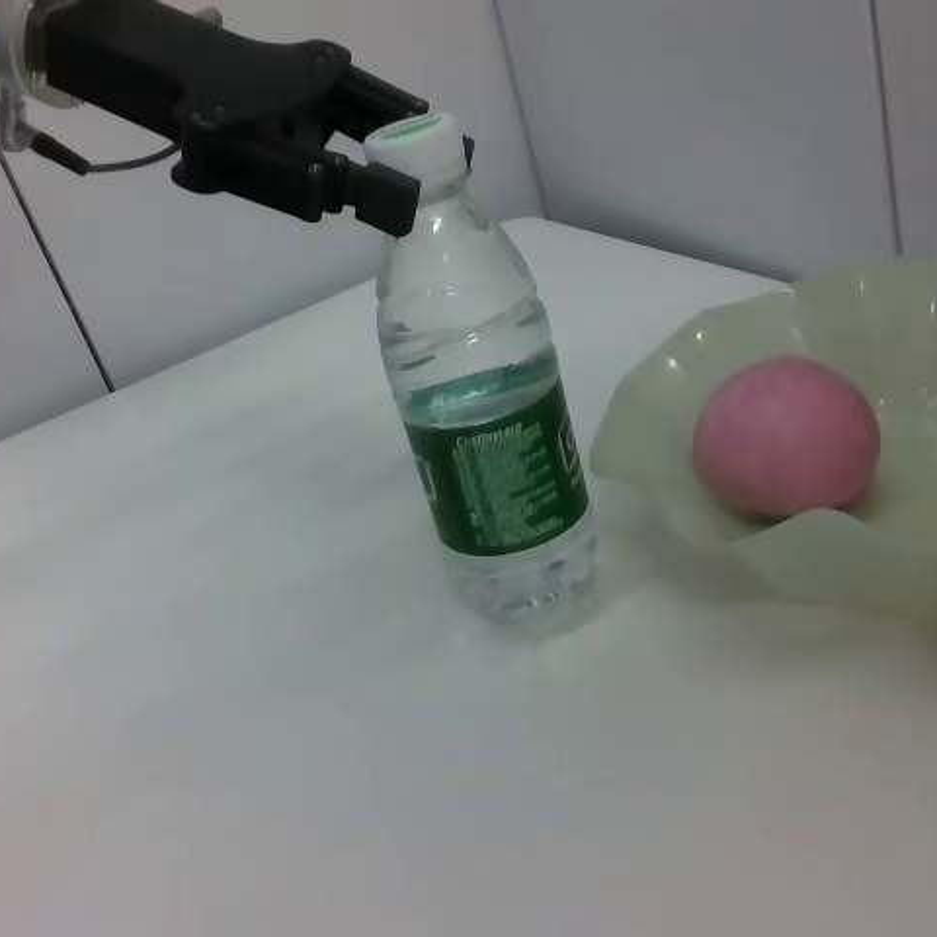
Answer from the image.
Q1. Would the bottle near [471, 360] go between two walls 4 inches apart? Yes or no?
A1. yes

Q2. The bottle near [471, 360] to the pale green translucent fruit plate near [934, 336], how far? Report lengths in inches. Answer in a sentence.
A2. Going straight from the bottle near [471, 360] to the pale green translucent fruit plate near [934, 336] covers 8.6 inches.

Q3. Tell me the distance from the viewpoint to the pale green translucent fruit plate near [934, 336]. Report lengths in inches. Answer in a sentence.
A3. The pale green translucent fruit plate near [934, 336] sits 19.2 inches from the camera.

